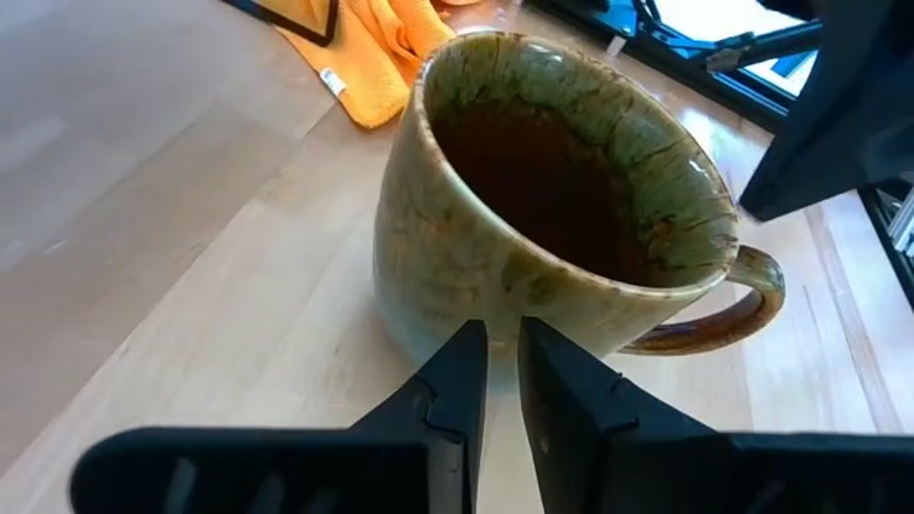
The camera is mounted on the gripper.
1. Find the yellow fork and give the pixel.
I don't see any yellow fork in this image.
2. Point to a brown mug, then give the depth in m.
(557, 202), 0.189m
